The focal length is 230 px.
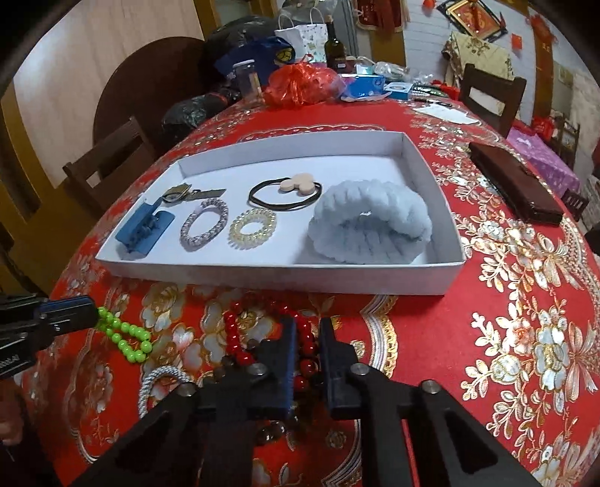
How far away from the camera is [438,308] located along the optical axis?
5.01 inches

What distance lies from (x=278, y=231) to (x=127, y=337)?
0.540 ft

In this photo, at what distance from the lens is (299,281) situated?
140mm

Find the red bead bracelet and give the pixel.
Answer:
(234, 335)

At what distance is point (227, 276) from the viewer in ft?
0.488

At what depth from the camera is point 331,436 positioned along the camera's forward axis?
0.309 feet

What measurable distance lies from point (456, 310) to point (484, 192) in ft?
0.544

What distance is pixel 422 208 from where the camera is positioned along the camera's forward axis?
12.6 centimetres

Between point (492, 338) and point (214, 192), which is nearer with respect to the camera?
point (492, 338)

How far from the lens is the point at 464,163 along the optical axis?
22.9 centimetres

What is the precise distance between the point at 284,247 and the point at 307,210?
4.6 centimetres

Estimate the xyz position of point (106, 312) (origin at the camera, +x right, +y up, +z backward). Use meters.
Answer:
(-0.176, -0.042, -0.151)

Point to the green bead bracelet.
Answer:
(124,335)

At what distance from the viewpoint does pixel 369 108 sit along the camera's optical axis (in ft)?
1.393

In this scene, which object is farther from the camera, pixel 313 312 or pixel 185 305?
pixel 185 305

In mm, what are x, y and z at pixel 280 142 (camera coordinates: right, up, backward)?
(-27, 161, -269)

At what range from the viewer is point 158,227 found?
0.226 m

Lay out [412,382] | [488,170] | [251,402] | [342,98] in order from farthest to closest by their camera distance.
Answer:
[342,98] > [488,170] > [412,382] > [251,402]

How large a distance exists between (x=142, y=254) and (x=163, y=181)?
137 millimetres
